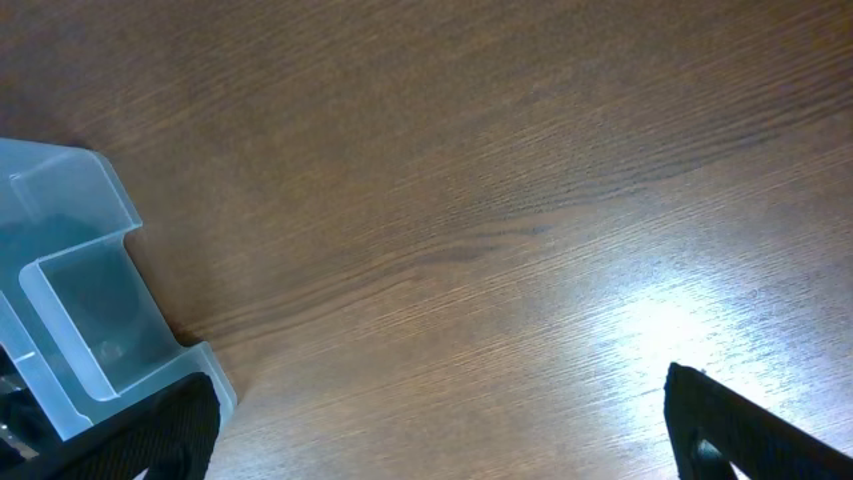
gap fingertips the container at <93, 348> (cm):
26.6
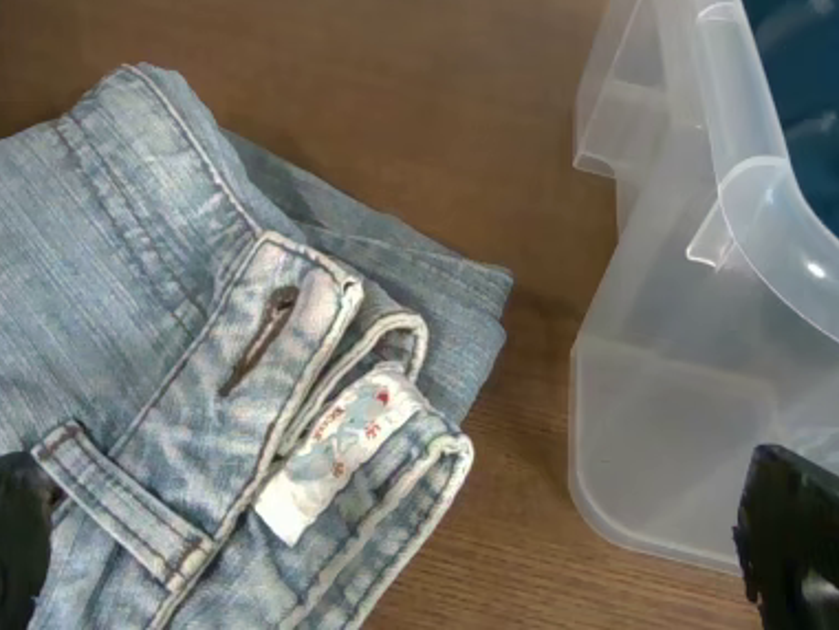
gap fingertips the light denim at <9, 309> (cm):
14.1
